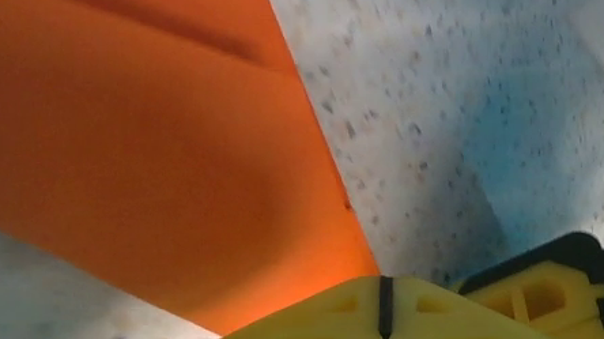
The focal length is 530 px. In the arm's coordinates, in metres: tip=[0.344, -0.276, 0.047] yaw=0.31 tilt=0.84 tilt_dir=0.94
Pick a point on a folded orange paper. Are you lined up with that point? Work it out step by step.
Folded orange paper: pixel (109, 100)
Where the gripper would land if lowered straight down: (293, 265)
Offset right in the image ≈ -0.037 m
Offset up in the image ≈ 0.036 m
Image right, in the arm's axes = (cos(yaw), sin(yaw)) = (cos(0.31), sin(0.31)) = (0.952, 0.305)
Image up, in the arm's axes = (-sin(yaw), cos(yaw)) = (-0.305, 0.952)
Move = offset right × image right + offset up × image up = -0.037 × (0.952, 0.305) + 0.036 × (-0.305, 0.952) = (-0.046, 0.023) m
Target = tip + move = (0.344, -0.276) + (-0.046, 0.023) = (0.298, -0.253) m
Length of the move = √((-0.046)² + 0.023²) = 0.051 m
Lined up (within 0.02 m)? 0.051 ≥ 0.02, so no
